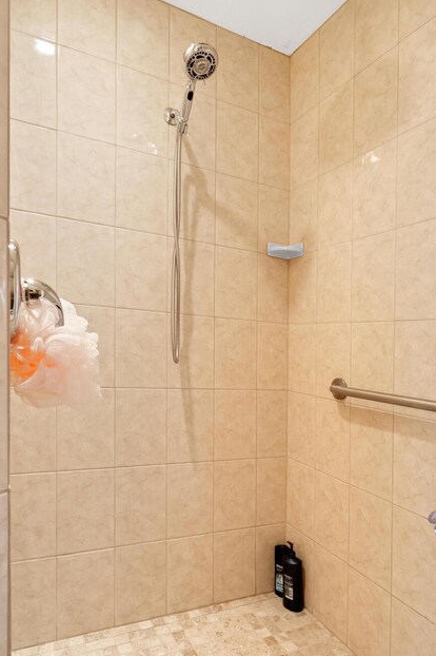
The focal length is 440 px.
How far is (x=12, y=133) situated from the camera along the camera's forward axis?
1457 millimetres

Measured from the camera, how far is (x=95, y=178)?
5.08 feet

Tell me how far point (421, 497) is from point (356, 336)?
1.79ft

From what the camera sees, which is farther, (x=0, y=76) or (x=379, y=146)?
(x=379, y=146)

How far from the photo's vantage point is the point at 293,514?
170 centimetres

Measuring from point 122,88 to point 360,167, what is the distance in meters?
0.85

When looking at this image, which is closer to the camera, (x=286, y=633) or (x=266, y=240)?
(x=286, y=633)

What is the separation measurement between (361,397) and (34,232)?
1.16 meters

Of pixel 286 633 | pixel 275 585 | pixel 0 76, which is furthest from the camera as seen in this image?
pixel 275 585

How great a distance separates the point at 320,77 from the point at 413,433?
4.40 ft

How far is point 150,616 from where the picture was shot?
57.6 inches

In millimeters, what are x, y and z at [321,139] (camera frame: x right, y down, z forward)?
(381, -673, 1735)

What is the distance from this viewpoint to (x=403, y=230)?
1.34 m

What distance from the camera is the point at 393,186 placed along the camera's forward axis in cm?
139

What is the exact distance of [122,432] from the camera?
1.50 meters

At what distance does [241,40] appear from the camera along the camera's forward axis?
1.86 metres

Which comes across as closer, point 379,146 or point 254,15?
point 379,146

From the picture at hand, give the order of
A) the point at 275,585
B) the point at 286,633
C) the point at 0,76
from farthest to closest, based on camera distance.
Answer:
the point at 275,585 > the point at 286,633 > the point at 0,76

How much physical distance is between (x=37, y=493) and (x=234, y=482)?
73 cm

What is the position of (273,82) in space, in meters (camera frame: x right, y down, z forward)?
(0.22, -0.96, 1.92)

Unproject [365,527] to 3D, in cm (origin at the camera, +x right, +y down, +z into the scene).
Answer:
(48, 65, 134)

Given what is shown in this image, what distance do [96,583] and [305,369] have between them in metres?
1.10

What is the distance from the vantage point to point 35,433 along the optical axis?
4.52 ft
